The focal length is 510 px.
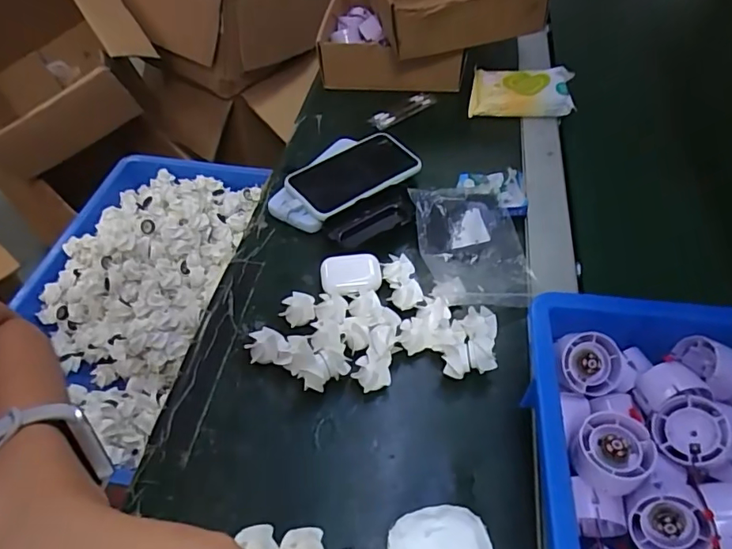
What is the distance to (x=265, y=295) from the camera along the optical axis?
0.510 m

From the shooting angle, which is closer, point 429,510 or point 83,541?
point 83,541

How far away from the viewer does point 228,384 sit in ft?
1.485

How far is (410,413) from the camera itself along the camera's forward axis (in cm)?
43.3

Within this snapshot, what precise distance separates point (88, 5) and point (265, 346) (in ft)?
3.465

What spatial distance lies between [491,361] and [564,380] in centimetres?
7.0

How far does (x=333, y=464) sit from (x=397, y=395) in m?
0.080

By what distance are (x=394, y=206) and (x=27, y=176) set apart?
1.096m

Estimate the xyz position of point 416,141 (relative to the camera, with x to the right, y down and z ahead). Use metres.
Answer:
(0.070, -0.182, 0.702)

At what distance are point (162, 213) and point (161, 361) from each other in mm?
264

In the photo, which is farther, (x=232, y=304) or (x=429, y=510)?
(x=232, y=304)

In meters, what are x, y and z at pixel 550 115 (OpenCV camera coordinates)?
(0.250, -0.215, 0.696)

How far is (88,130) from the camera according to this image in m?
1.196

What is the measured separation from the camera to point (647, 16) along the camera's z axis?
112.1 centimetres

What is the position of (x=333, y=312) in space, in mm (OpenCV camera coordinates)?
(-30, 35, 474)

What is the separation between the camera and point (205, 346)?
0.475m

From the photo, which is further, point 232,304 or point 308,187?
point 308,187

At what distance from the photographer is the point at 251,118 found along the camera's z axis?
1.395 meters

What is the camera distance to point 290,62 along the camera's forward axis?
1.354 meters

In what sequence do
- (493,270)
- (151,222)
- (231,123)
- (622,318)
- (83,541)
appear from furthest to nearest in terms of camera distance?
(231,123), (151,222), (493,270), (622,318), (83,541)

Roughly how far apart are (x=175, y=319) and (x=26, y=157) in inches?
32.14

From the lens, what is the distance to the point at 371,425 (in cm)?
42.6

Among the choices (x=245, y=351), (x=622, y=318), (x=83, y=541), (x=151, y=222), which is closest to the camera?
(x=83, y=541)
